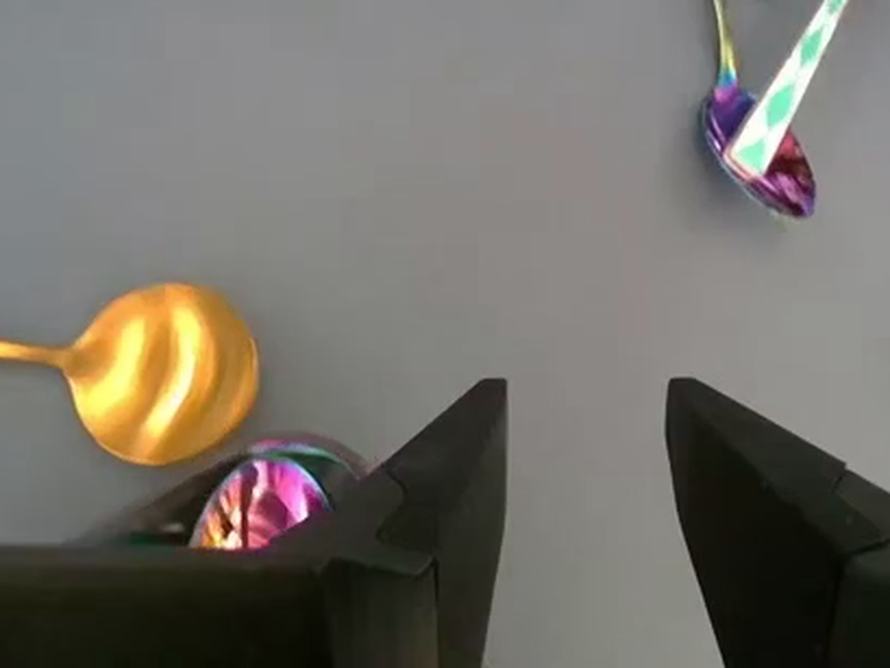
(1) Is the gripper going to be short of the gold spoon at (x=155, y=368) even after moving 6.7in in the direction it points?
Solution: no
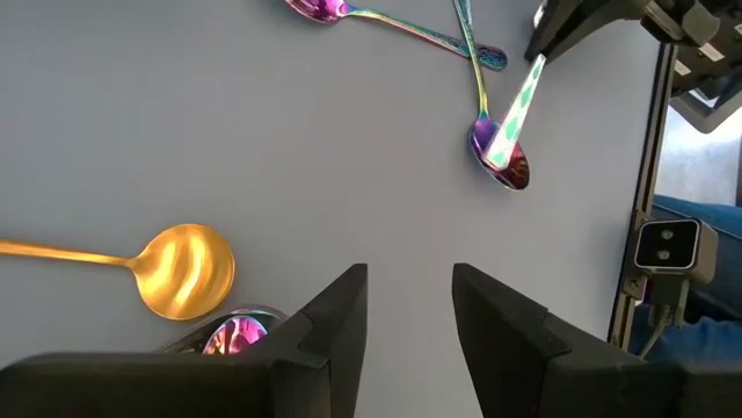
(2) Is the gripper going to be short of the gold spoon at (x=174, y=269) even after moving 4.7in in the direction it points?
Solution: no
